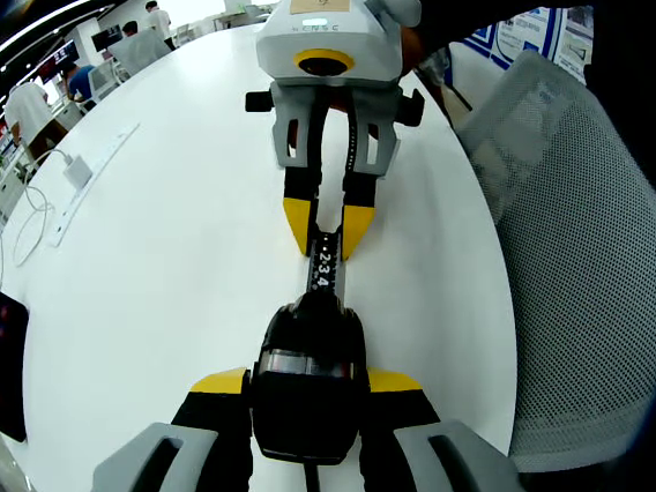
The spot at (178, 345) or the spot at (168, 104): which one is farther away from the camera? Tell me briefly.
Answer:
It's the spot at (168, 104).
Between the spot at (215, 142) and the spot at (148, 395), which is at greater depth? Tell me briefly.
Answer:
The spot at (215, 142), I'd say.
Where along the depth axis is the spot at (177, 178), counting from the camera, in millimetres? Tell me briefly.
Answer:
251 mm, roughly.
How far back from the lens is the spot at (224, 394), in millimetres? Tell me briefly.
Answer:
74 mm.
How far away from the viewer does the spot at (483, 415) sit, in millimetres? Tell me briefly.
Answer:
131 mm, roughly.
